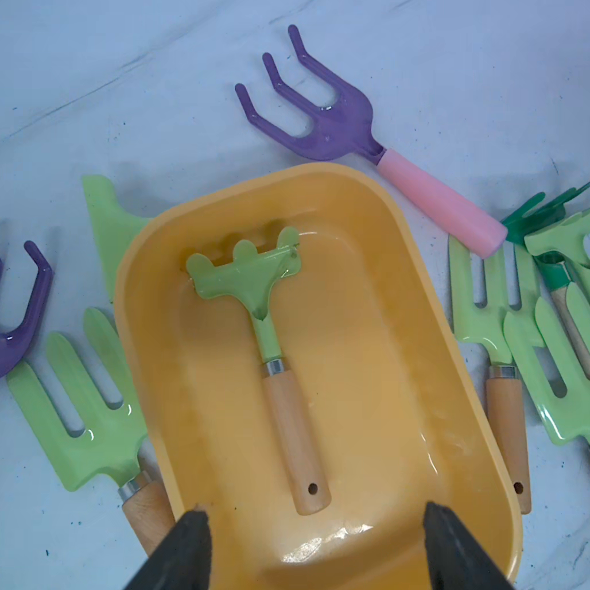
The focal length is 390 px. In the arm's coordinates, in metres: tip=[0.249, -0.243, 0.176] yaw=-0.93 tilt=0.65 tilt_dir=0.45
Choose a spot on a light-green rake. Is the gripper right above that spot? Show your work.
Light-green rake: at (270, 342)
Spot straight below the gripper: (268, 429)
Offset right in the image ≈ 0.000 m
Offset up in the image ≈ 0.052 m
Image right, in the arm's axes = (cos(yaw), sin(yaw)) = (cos(-0.93), sin(-0.93)) = (0.598, -0.802)
Image up, in the arm's axes = (-sin(yaw), cos(yaw)) = (0.802, 0.598)
Move = offset right * image right + offset up * image up = 0.000 * (0.598, -0.802) + 0.052 * (0.802, 0.598) = (0.042, 0.031) m
Goal = tip + move = (0.249, -0.243) + (0.042, 0.031) = (0.291, -0.212) m
Length of the move = sqrt(0.042^2 + 0.031^2) = 0.052 m
Lined up (within 0.02 m)? 0.052 >= 0.02, so no
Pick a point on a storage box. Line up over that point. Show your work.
Storage box: at (393, 378)
Spot straight below the gripper: (268, 429)
Offset right in the image ≈ 0.084 m
Offset up in the image ≈ 0.031 m
Image right, in the arm's axes = (cos(yaw), sin(yaw)) = (cos(-0.93), sin(-0.93)) = (0.598, -0.802)
Image up, in the arm's axes = (-sin(yaw), cos(yaw)) = (0.802, 0.598)
Move = offset right * image right + offset up * image up = 0.084 * (0.598, -0.802) + 0.031 * (0.802, 0.598) = (0.075, -0.049) m
Goal = tip + move = (0.249, -0.243) + (0.075, -0.049) = (0.324, -0.292) m
Length of the move = sqrt(0.075^2 + (-0.049)^2) = 0.090 m
Already lined up (within 0.02 m)? 0.090 >= 0.02, so no
